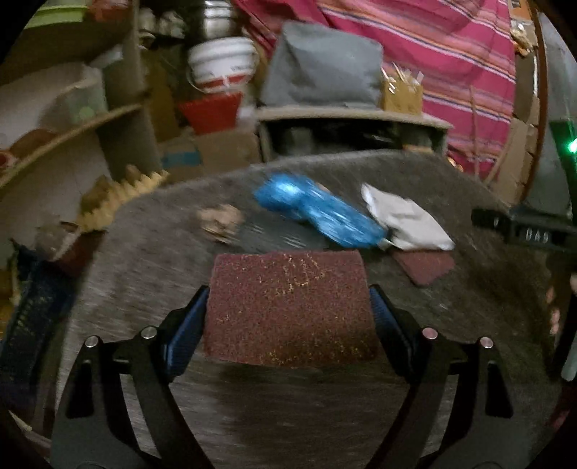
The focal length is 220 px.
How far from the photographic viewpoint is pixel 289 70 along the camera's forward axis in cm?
73.6

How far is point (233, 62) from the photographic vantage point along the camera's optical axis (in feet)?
2.277

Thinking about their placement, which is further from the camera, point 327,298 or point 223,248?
point 223,248

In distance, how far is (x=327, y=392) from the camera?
126mm

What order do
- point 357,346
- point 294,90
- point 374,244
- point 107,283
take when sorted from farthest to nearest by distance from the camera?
point 294,90 → point 107,283 → point 374,244 → point 357,346

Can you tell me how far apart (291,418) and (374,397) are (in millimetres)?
61

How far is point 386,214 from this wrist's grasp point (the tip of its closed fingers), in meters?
0.138

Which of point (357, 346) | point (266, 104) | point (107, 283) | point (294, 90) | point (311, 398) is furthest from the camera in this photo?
point (266, 104)

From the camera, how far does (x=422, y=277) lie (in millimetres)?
195

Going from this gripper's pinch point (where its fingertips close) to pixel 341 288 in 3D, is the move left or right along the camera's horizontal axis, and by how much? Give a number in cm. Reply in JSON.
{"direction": "right", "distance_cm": 2.7}

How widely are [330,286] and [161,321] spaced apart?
0.170 m

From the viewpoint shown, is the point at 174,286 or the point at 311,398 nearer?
the point at 311,398

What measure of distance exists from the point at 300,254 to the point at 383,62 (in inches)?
47.10

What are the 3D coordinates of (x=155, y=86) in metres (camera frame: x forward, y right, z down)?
(0.598, -0.502, -0.540)

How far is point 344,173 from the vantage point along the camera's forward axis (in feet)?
1.239

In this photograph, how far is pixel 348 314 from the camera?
0.325ft

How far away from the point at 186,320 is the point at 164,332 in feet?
0.040

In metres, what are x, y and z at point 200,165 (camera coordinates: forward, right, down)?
(0.677, -0.292, -0.213)

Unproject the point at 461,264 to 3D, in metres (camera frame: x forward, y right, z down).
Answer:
(0.197, 0.199, 0.040)

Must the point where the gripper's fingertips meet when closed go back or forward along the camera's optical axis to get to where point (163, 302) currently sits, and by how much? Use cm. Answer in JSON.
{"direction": "forward", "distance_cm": 6.3}

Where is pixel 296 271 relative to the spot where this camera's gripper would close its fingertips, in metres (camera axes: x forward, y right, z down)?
(-0.015, 0.004, -0.013)

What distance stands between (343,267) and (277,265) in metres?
0.036

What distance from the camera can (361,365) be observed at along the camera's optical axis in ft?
0.459

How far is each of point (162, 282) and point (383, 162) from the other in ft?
1.421

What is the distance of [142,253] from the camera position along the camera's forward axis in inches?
9.89

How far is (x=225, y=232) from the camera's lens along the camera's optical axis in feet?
0.795

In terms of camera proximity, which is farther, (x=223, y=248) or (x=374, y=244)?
(x=223, y=248)
